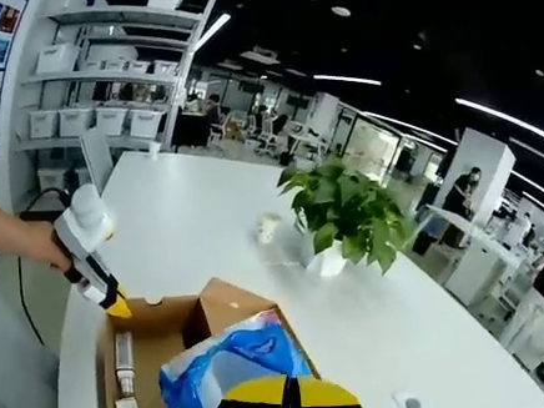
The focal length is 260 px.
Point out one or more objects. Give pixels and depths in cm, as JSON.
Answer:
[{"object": "shoe box", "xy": [164, 322], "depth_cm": 37.5}]

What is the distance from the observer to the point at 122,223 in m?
0.681

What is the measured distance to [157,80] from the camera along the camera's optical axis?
1801 mm

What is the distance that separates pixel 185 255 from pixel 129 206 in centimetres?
32.3

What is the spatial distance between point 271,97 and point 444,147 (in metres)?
4.288

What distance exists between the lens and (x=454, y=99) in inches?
139.62

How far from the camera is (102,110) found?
5.824 feet

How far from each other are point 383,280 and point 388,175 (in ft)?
18.770

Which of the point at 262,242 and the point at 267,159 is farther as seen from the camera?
the point at 267,159

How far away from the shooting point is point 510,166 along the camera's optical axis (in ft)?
12.221

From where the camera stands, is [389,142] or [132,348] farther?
[389,142]

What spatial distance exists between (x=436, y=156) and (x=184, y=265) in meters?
6.162

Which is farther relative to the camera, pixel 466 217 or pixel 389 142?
pixel 389 142

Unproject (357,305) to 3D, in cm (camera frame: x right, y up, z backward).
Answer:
(22.3, -26.0, -62.6)

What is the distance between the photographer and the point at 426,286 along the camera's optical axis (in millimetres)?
835

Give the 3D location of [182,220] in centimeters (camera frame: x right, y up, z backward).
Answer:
(-28.0, -4.4, -79.9)

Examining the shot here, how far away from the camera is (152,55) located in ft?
11.133

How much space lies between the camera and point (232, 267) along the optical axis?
641 mm
